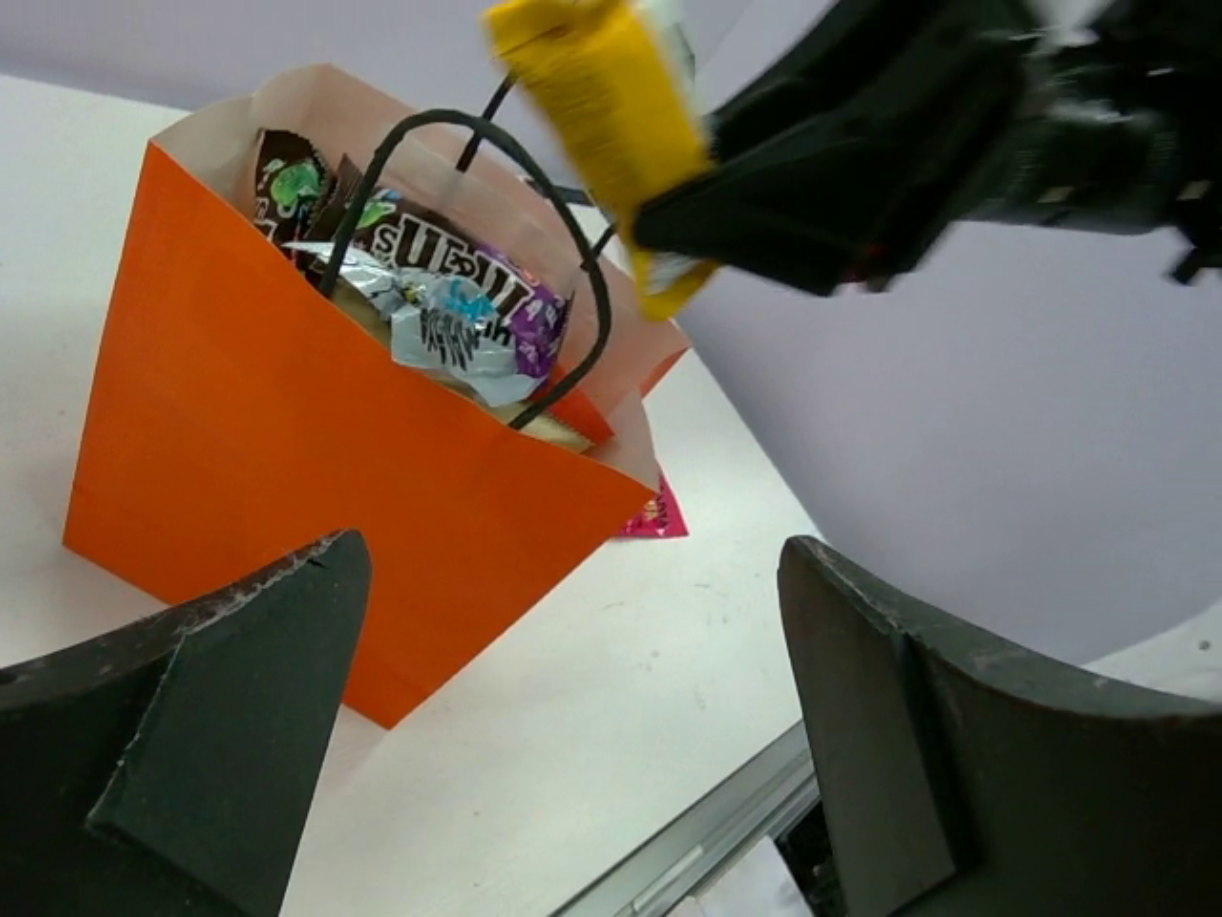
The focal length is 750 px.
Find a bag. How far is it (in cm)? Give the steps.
Pixel: (252, 425)
Opposite edges: (122, 262), (608, 536)
Apparent size = √((608 − 122)² + (536 − 262)²) = 558 px
Real size ≈ 20.0 cm
Depth = focal length × real size ÷ apparent size = 750 × 20.0 ÷ 558 = 26.9 cm
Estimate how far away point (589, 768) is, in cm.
50.6
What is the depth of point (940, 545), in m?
0.814
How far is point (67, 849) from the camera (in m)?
0.069
